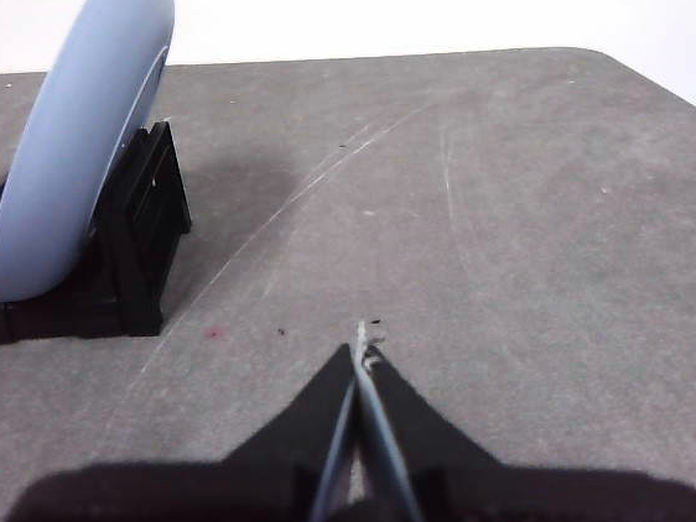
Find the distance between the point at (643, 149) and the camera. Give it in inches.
roughly 19.2 in

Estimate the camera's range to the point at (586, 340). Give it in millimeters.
roughly 296 mm

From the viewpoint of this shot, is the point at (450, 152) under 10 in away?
no

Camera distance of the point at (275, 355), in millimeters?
roughly 294 mm

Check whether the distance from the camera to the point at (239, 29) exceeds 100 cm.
no

